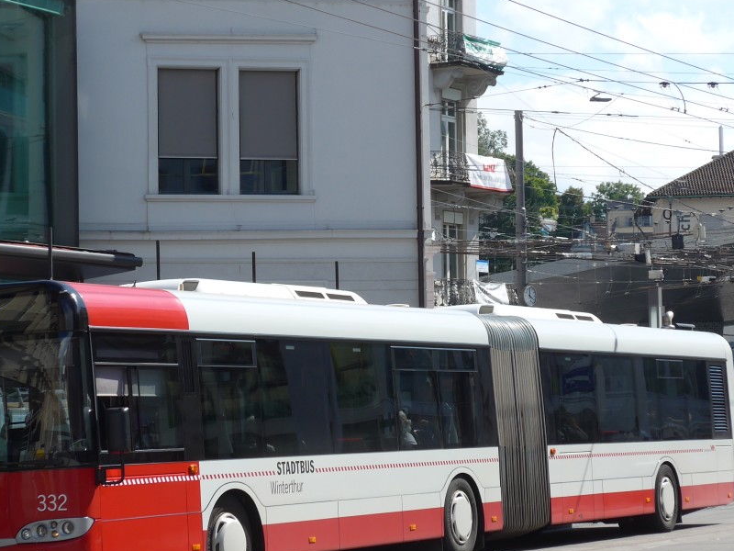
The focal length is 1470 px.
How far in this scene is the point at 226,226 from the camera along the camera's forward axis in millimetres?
27825

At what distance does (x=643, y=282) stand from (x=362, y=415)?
96.7 ft

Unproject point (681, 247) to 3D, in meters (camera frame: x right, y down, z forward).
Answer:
(8.86, -0.78, 41.77)

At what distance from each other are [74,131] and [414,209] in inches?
263

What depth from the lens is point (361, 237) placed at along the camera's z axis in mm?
28330

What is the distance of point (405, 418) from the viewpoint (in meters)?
16.2

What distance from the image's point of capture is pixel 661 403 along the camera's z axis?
21679 mm

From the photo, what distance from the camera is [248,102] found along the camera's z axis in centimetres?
2808

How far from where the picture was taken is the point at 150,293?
1304 cm

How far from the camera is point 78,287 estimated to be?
12.0 meters

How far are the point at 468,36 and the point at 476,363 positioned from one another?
34834mm

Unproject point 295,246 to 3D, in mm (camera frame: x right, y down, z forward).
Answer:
(-1364, -554, 28087)

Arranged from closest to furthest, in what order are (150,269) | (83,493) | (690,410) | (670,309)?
(83,493) → (690,410) → (150,269) → (670,309)

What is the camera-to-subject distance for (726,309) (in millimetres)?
51654

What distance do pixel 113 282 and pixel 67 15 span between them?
17.1 feet

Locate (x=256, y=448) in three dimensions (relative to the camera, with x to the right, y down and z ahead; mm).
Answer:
(-1046, 1637, 13805)

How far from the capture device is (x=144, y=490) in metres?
12.2

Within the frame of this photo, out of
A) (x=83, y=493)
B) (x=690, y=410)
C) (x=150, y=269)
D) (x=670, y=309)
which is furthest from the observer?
(x=670, y=309)

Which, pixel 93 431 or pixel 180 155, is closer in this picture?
pixel 93 431

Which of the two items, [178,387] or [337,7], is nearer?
[178,387]

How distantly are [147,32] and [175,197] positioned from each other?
10.4 ft

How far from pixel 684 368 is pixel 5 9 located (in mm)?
13033

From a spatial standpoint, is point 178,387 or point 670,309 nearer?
point 178,387
